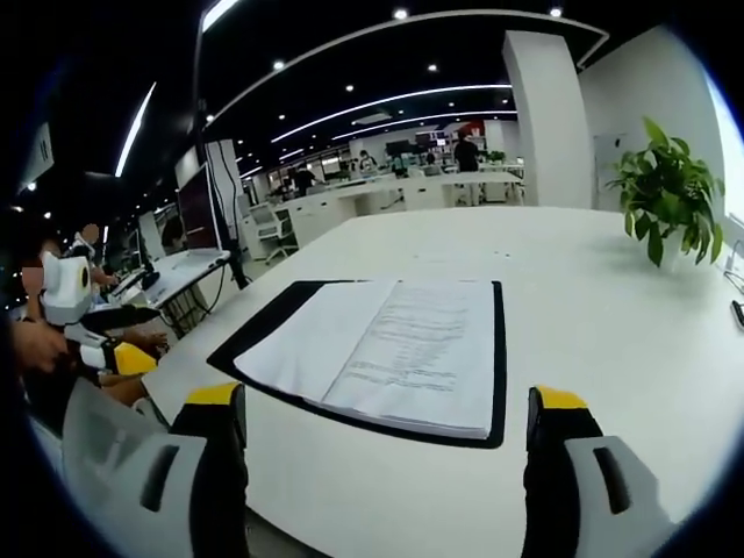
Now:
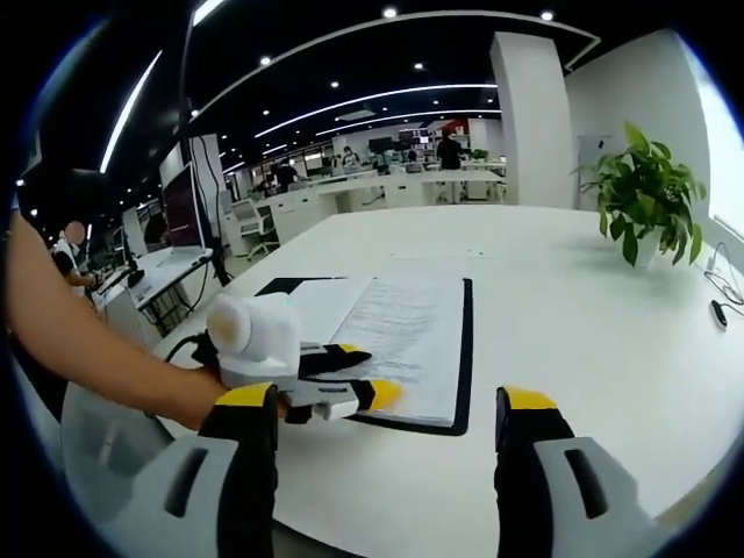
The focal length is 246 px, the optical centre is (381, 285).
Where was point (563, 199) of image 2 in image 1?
[582, 200]
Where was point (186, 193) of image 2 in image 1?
[202, 196]
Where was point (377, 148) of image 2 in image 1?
[394, 151]
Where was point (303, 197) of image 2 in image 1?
[322, 200]
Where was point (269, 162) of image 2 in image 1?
[286, 166]
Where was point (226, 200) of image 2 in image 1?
[243, 204]
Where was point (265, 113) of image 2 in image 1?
[281, 117]
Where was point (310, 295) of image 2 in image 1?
[333, 299]
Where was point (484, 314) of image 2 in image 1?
[515, 318]
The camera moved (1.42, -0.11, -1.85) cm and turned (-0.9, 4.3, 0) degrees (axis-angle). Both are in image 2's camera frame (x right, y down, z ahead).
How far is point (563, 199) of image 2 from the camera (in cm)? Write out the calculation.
Same point in image 1: (582, 200)
Lens distortion: too large to triangulate
Depth by eye ~ 210.9 cm
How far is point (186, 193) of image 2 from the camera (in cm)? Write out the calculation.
Same point in image 1: (202, 196)
Lens distortion: too large to triangulate
Depth by eye ~ 45.9 cm
